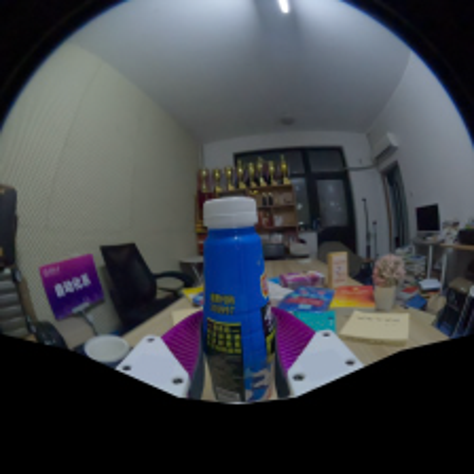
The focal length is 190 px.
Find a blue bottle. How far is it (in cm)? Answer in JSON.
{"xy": [233, 297], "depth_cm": 9.5}
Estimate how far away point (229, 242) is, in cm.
9.7
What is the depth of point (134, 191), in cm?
185.1
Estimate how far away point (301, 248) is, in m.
3.07
